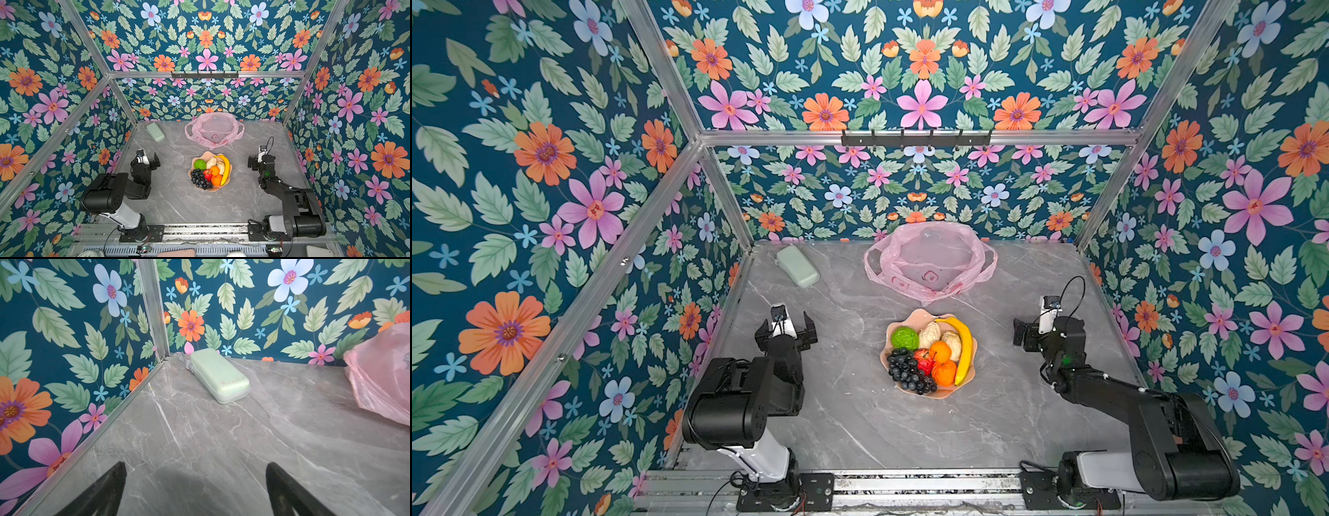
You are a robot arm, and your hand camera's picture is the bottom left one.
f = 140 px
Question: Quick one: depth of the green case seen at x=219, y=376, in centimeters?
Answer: The green case seen at x=219, y=376 sits about 27.7 cm away.

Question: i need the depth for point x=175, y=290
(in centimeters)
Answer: I'd say 41.0 cm.

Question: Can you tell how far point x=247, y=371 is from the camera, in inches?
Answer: The camera is 14.4 in from point x=247, y=371.

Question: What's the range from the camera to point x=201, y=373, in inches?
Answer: About 12.1 in.

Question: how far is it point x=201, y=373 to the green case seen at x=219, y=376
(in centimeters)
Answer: Around 4.6 cm.

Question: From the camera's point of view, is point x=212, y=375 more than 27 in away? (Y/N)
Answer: N.

